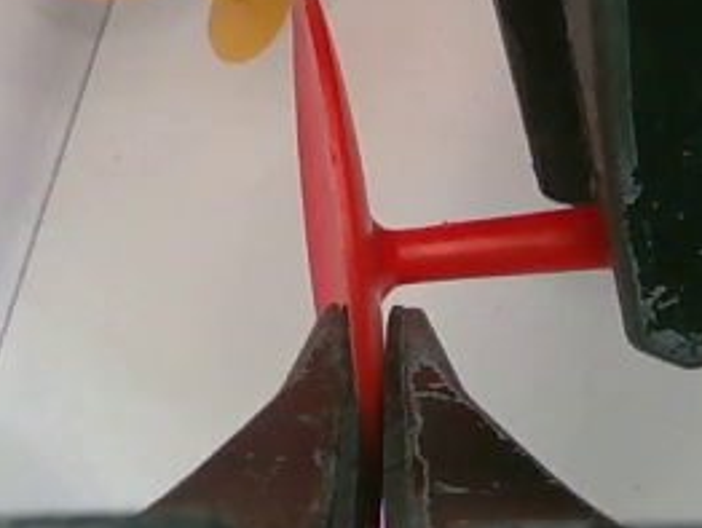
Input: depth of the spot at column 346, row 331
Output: 13.0 centimeters.
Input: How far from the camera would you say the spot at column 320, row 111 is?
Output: 14.0 centimeters.
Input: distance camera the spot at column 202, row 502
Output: 8.2 centimeters.
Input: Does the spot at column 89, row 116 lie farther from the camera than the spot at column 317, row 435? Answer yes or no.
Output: Yes.
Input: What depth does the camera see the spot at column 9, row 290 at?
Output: 77.1 centimeters.
